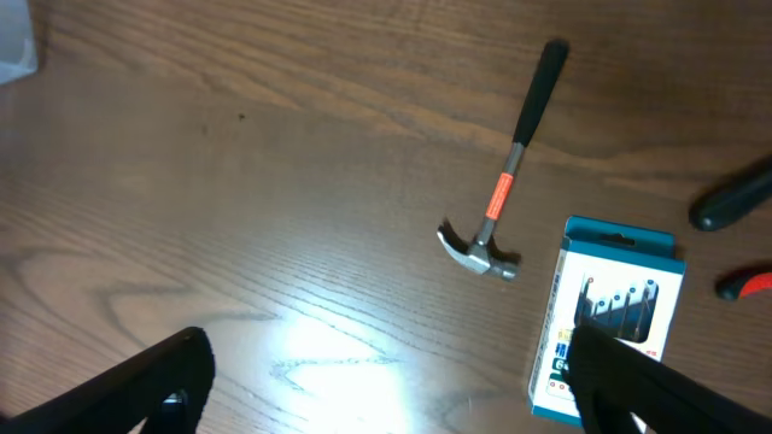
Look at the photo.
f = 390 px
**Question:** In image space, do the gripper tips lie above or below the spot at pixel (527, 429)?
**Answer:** above

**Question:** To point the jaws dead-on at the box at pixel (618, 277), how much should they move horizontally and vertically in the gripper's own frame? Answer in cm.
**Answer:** 16.4 centimetres to the right and 8.2 centimetres down

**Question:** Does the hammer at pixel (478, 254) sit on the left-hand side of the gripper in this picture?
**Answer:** no

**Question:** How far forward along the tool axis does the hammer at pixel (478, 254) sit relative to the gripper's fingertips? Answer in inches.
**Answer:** 7.4 inches

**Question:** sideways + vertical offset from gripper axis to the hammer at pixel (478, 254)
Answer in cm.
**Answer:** 7.2 centimetres to the right and 8.1 centimetres down

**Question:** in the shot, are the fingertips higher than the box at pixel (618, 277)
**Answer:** no

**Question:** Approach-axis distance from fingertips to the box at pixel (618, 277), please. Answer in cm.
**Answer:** 15.9 centimetres

